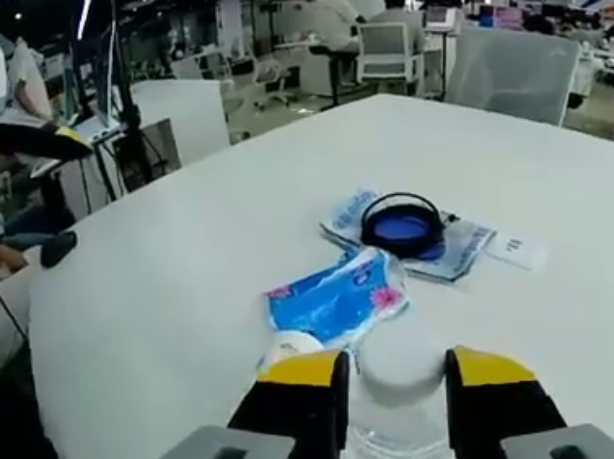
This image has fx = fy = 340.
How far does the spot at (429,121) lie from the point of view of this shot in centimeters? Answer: 86.0 cm.
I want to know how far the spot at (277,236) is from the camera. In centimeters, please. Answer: 50.9 cm.
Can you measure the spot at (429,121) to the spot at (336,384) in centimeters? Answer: 89.9 cm.
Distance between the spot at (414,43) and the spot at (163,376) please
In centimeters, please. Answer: 327.7 cm.
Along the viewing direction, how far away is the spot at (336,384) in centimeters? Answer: 9.2 cm.
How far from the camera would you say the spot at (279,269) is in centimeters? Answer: 44.7 cm.
